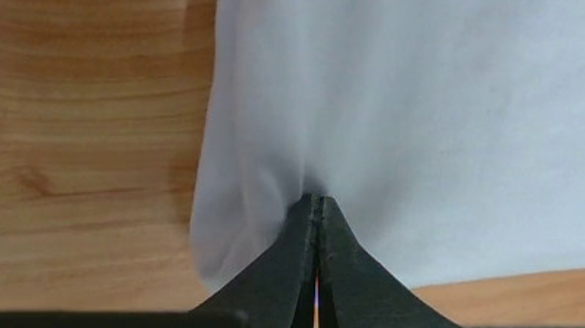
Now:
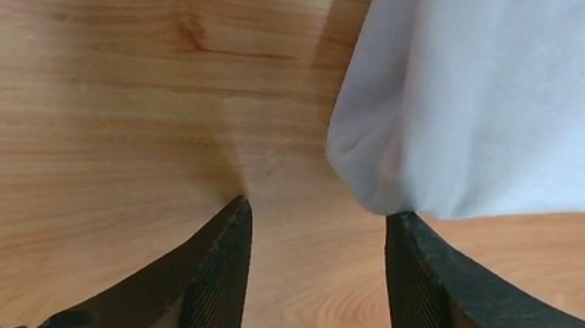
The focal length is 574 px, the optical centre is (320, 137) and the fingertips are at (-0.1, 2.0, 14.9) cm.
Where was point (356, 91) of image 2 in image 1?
[207, 209]
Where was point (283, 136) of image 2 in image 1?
[148, 257]
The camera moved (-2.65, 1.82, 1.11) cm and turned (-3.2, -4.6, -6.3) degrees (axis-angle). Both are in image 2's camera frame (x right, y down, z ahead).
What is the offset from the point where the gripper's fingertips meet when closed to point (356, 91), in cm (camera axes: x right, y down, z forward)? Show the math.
Match in image 1: (207, 209)
Lens distortion: small
Without the rotation = (207, 209) rotated by (3.2, 4.6, 6.3) degrees = (249, 166)
Disparity in x = 249 - 356 = -107 px
Pixels from centre = 249 - 320 = -71 px
Depth = (focal length * move right - pixels from centre * move ahead) / disparity = (574 * (-2.65) - (-71) * 1.11) / (-107) = (-1521.1 - (-78.81)) / (-107) = -1442.29 / (-107) = 13.5 cm
Right of the camera = (x - centre x) * depth / focal length = (356 - 320) * 13.5 / 574 = 0.8 cm
Down from the camera = (y - centre y) * depth / focal length = (91 - 137) * 13.5 / 574 = -1.1 cm
Offset = (right, down, depth) - fingertips = (0.8, -1.1, 13.5) - (-0.1, 2.0, 14.9) = (0.9, -3.1, -1.4) cm
Would the fingertips close on that exact spot? no
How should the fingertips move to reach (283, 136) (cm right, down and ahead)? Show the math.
Match in image 1: (148, 257)
Lens distortion: small
Without the rotation = (148, 257) rotated by (3.2, 4.6, 6.3) degrees = (188, 205)
Disparity in x = 188 - 283 = -95 px
Pixels from centre = 188 - 320 = -132 px
Depth = (focal length * move right - pixels from centre * move ahead) / disparity = (574 * (-2.65) - (-132) * 1.11) / (-95) = (-1521.1 - (-146.52)) / (-95) = -1374.58 / (-95) = 14.5 cm
Right of the camera = (x - centre x) * depth / focal length = (283 - 320) * 14.5 / 574 = -0.9 cm
Down from the camera = (y - centre y) * depth / focal length = (136 - 137) * 14.5 / 574 = 0.0 cm
Offset = (right, down, depth) - fingertips = (-0.9, 0.0, 14.5) - (-0.1, 2.0, 14.9) = (-0.8, -2.0, -0.4) cm
Would the fingertips close on that exact spot? maybe
